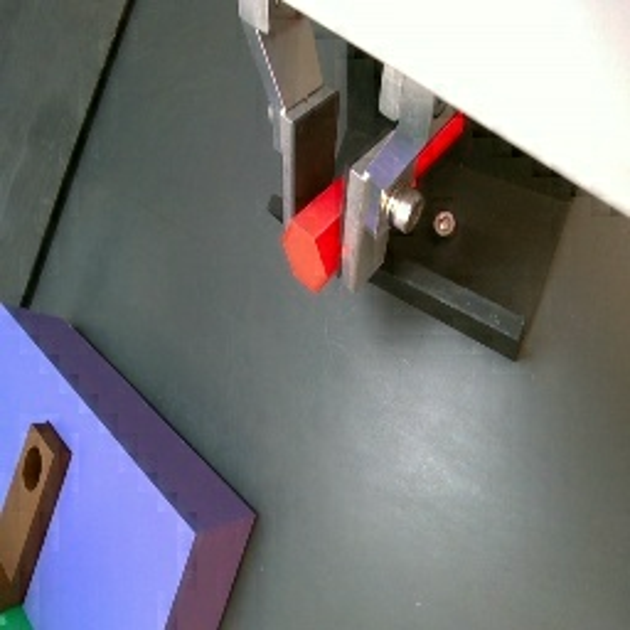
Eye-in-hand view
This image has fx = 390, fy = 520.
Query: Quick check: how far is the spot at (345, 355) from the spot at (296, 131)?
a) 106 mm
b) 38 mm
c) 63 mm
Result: a)
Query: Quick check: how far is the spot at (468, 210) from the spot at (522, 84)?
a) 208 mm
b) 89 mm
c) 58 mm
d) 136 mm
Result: d)
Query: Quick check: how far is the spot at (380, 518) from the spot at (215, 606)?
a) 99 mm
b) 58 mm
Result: a)
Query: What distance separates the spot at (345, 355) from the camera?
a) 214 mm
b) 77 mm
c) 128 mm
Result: a)
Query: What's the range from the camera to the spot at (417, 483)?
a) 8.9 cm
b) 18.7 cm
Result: b)
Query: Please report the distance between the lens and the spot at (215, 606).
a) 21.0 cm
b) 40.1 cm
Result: a)
